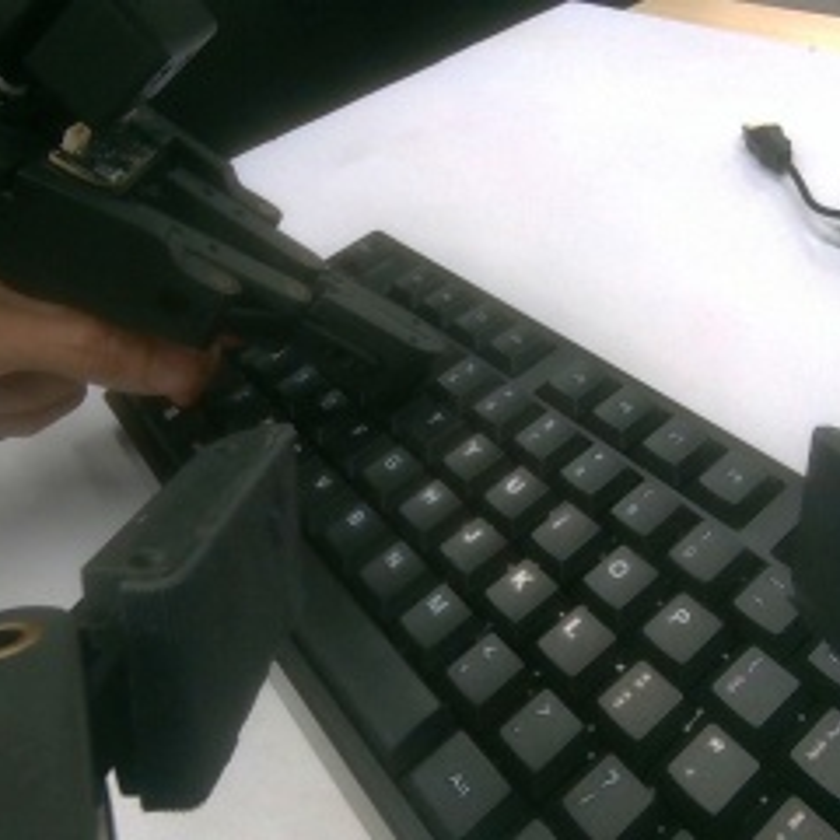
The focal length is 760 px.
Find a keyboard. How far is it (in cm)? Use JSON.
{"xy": [565, 673], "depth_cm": 16.5}
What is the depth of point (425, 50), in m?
0.529
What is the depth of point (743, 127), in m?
0.355
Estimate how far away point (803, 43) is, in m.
0.434
